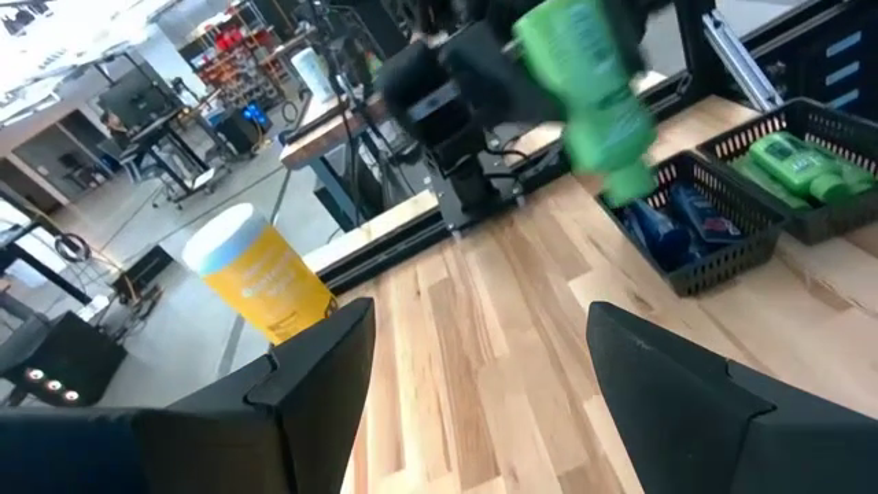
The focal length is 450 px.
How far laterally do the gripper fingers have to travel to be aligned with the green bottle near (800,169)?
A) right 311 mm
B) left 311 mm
A
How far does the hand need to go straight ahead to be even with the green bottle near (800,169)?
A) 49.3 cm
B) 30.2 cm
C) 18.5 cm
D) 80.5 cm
B
